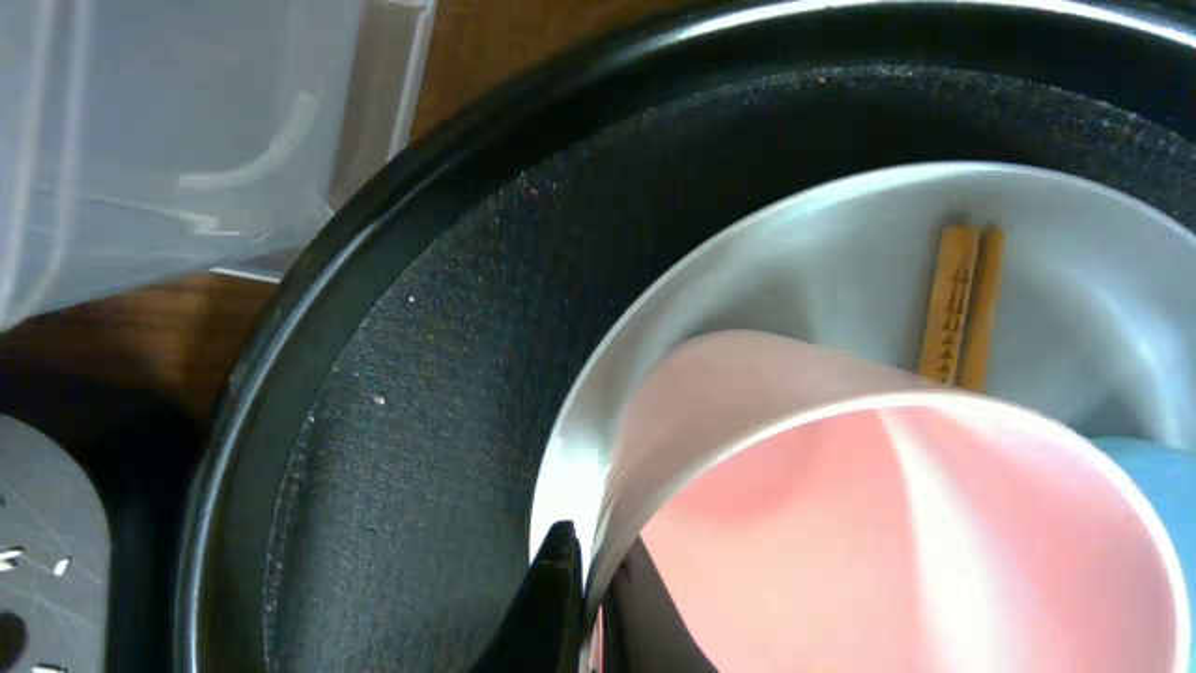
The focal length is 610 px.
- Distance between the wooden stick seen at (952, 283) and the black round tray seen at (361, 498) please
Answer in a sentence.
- In the real scene, the wooden stick seen at (952, 283) and the black round tray seen at (361, 498) are separated by 16.4 centimetres, point to point.
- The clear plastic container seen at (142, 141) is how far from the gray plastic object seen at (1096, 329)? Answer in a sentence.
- The distance of the gray plastic object seen at (1096, 329) from the clear plastic container seen at (142, 141) is about 24.5 centimetres.
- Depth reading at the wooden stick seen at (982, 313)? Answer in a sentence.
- The wooden stick seen at (982, 313) lies at roughly 14.8 centimetres from the camera.
